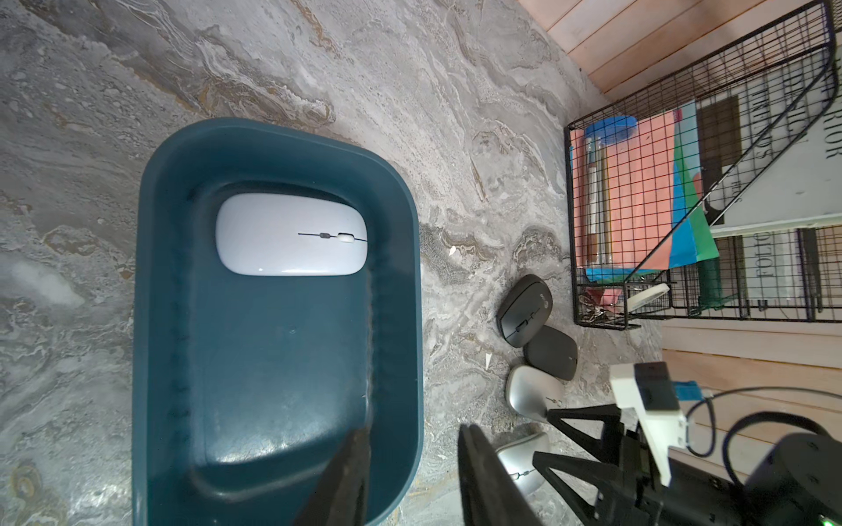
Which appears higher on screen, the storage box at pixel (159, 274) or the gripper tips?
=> The storage box at pixel (159, 274) is higher in the picture.
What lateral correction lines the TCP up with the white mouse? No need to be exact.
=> Around 9 cm to the left.
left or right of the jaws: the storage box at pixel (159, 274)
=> left
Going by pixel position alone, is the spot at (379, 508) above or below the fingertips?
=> In the picture, the spot at (379, 508) is below the fingertips.
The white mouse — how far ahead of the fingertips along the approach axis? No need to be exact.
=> Estimated 14 cm.
